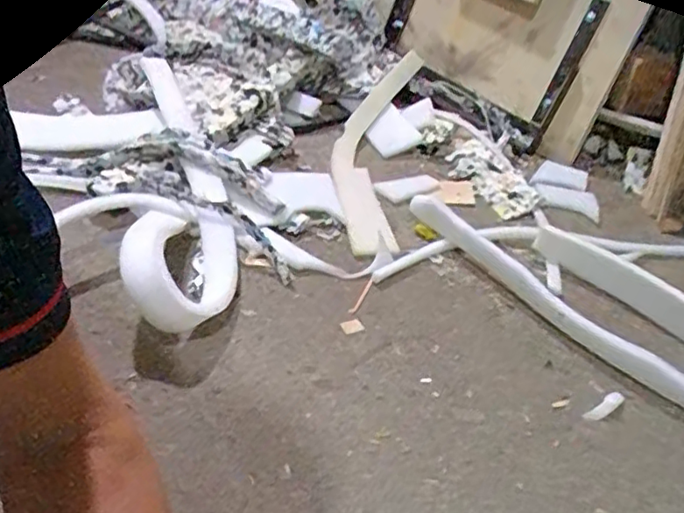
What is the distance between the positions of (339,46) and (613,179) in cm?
48.4

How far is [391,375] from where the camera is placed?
23.40 inches

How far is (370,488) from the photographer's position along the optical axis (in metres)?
0.495

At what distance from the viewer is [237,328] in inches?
24.75

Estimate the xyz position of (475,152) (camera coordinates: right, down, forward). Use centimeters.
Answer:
(19.8, -15.3, 93.5)

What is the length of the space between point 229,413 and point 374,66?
0.742 meters

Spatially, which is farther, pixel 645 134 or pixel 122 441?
pixel 645 134

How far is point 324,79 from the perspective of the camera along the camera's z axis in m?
1.086

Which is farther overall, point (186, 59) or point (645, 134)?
point (186, 59)

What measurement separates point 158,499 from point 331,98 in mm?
863

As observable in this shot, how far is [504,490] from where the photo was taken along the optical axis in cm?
50.0

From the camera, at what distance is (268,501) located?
1.566 feet

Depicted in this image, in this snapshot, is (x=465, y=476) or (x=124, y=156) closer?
(x=465, y=476)

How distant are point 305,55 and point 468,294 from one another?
0.548m

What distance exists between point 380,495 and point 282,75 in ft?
2.224

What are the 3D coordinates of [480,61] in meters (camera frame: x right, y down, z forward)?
(0.223, -0.314, 1.020)

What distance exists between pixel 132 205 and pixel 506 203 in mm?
489

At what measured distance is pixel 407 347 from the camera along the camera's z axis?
62.9cm

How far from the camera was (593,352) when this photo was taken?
2.101ft

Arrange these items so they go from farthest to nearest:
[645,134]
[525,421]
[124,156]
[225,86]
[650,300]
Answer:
[225,86] > [645,134] > [124,156] > [650,300] > [525,421]

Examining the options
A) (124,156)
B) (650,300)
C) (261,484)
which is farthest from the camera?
(124,156)

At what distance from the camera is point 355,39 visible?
1.099 meters

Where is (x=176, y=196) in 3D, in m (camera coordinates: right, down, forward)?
(-0.187, -0.068, 0.716)
